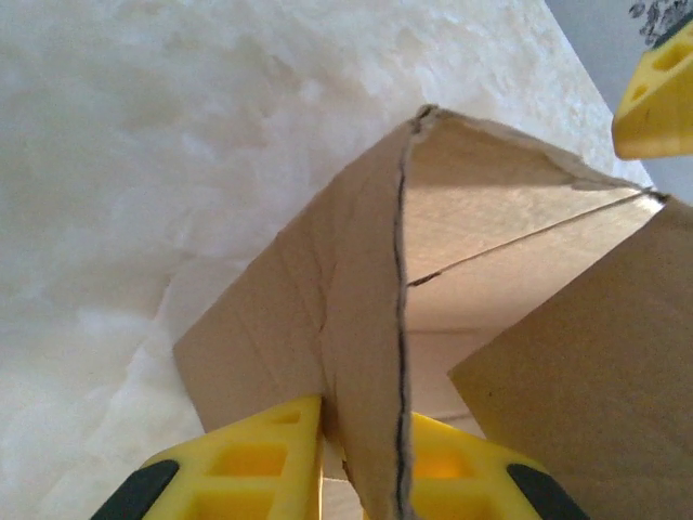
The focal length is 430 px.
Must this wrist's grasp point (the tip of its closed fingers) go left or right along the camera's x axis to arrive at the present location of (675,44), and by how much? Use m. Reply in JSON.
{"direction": "right", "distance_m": 0.110}

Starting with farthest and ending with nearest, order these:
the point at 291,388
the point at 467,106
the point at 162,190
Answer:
the point at 467,106 → the point at 162,190 → the point at 291,388

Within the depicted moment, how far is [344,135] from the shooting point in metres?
0.24

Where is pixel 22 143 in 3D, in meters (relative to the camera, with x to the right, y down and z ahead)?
(-0.119, -0.045, 0.158)

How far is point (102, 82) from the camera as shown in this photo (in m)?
0.18

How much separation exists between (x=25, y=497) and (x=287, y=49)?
0.23 m

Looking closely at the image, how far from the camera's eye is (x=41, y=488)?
0.14 meters

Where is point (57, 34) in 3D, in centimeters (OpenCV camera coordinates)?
(-11.6, -9.5, 17.4)

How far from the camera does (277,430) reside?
0.07 metres

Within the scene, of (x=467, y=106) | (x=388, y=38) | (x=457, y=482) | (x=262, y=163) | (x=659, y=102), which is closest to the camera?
(x=457, y=482)

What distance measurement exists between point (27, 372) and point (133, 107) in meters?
0.11

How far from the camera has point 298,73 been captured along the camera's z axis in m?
0.24

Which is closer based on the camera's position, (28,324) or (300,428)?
(300,428)

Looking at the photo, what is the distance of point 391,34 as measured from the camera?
292 mm

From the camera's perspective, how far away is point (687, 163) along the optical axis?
20.14 inches

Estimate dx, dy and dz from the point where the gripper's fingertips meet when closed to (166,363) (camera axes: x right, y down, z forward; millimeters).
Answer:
(-68, 5, 72)

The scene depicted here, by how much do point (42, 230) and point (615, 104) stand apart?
0.61 metres

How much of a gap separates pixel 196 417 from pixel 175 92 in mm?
144

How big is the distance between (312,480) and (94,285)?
132mm

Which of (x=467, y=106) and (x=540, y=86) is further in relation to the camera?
(x=540, y=86)

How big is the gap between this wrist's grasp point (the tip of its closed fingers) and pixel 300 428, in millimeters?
21

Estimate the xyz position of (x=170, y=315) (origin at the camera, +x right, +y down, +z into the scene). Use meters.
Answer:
(-0.068, 0.021, 0.171)

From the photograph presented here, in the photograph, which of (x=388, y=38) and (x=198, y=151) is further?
(x=388, y=38)

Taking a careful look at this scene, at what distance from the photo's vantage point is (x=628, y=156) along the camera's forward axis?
0.477 ft

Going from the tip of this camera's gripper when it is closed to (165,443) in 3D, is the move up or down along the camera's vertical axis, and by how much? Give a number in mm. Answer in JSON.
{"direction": "down", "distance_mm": 33}

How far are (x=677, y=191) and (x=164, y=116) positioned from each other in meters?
0.61

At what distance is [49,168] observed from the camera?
0.526 ft
